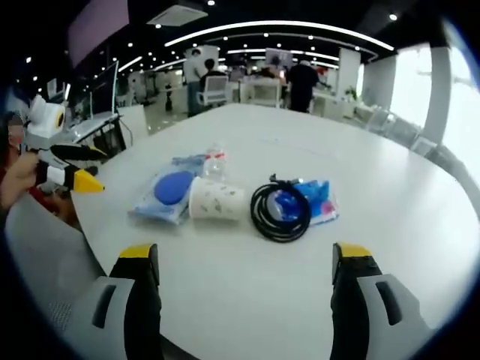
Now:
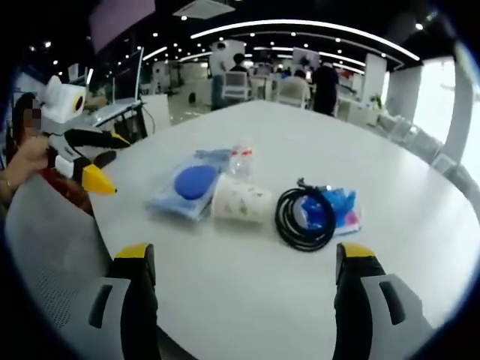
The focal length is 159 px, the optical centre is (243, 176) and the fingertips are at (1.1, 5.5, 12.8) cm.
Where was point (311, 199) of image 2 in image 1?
[285, 193]
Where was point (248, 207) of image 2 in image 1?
[222, 205]
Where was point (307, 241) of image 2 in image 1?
[284, 232]
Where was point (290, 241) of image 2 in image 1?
[267, 233]
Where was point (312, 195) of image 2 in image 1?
[285, 189]
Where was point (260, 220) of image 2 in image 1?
[235, 216]
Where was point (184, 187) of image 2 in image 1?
[163, 194]
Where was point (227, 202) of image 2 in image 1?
[202, 202]
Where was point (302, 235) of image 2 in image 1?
[278, 227]
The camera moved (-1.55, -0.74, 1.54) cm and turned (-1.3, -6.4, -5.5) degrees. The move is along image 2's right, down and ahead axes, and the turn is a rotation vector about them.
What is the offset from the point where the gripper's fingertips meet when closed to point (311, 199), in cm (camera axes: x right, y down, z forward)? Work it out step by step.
Same point in image 1: (285, 193)
Lens distortion: small
Corrected for the turn = (285, 193) rotated by (1.3, 6.4, 5.5) degrees = (303, 195)
Parallax in x = 303 - 311 = -8 px, too small to triangulate
Depth: about 25.3 cm
Right of the camera: about 11.6 cm
Down from the camera: about 3.9 cm
From the fingertips = (right, down, depth) - fingertips = (11.6, 3.9, 25.3) - (1.1, 5.5, 12.8) = (10.5, -1.6, 12.5) cm
Between the fingers? no
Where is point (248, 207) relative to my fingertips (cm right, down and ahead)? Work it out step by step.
Same point in image 1: (222, 205)
Lens distortion: small
Corrected for the turn = (222, 205) rotated by (1.3, 6.4, 5.5) degrees = (237, 200)
Parallax in x = 237 - 248 = -11 px
Pixels from centre = 237 - 243 = -6 px
Depth = (focal length * move right - pixels from centre * move ahead) / parallax = (159 * (-1.55) - (-6) * 1.54) / (-11) = (-246.45 - (-9.24)) / (-11) = -237.21 / (-11) = 21.6 cm
Right of the camera = (x - centre x) * depth / focal length = (248 - 243) * 21.6 / 159 = 0.7 cm
Down from the camera = (y - centre y) * depth / focal length = (207 - 176) * 21.6 / 159 = 4.2 cm
From the fingertips = (right, down, depth) - fingertips = (0.7, 4.2, 21.6) - (1.1, 5.5, 12.8) = (-0.4, -1.3, 8.8) cm
Between the fingers? no
